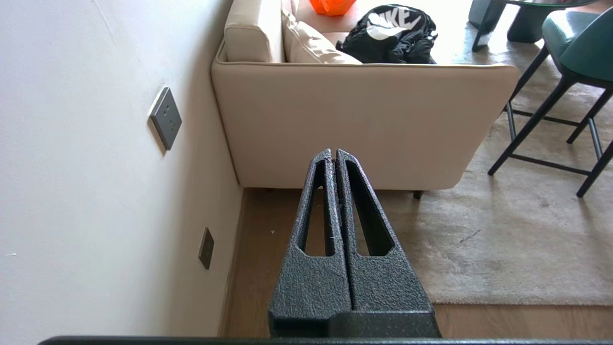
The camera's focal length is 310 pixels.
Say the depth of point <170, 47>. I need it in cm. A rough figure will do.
59 centimeters
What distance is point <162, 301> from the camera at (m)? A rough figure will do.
0.57 meters
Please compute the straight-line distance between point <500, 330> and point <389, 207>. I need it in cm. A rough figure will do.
57 centimeters
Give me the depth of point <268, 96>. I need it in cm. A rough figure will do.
87 centimeters
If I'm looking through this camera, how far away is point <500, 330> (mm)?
1039 millimeters
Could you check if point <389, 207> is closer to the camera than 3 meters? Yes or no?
yes
